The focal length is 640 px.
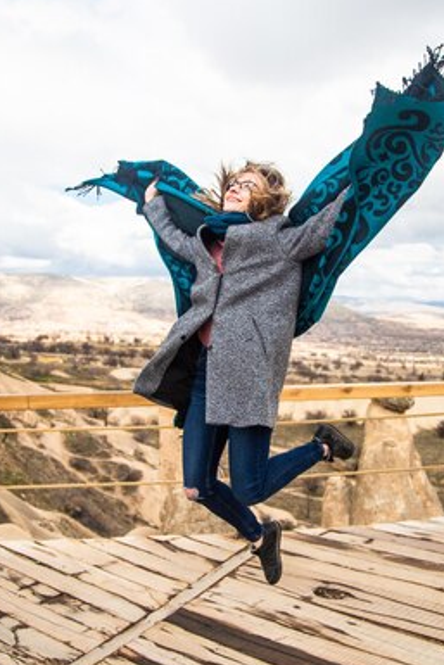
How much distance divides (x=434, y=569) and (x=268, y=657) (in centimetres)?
116

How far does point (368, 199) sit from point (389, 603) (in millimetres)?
1656

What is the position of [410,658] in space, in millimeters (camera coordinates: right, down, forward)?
(662, 1148, 2173)

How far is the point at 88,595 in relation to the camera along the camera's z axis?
277 centimetres

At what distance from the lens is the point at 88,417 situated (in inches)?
1326

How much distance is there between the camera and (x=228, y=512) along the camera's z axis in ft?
8.66

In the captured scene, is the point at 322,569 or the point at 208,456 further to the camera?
the point at 322,569

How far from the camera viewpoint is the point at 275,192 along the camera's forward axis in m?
2.47

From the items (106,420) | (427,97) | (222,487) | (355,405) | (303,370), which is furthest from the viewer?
(303,370)

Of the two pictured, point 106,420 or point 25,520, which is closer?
point 25,520

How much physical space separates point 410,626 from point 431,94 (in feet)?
6.47

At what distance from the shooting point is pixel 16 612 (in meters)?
2.62

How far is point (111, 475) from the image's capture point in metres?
24.2

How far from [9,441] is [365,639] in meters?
22.3

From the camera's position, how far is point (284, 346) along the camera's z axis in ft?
7.94

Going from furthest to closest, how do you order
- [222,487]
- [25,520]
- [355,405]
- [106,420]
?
[355,405]
[106,420]
[25,520]
[222,487]

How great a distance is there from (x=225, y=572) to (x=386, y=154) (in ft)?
6.46

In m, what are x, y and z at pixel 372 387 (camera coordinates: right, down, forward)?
(0.86, 0.32, 3.61)

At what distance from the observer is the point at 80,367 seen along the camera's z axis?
1927 inches

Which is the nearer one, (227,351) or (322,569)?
(227,351)

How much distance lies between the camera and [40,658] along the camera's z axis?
7.35 ft

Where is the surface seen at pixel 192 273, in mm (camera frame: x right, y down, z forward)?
(-119, -243, 2709)

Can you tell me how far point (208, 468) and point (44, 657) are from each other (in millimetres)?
880
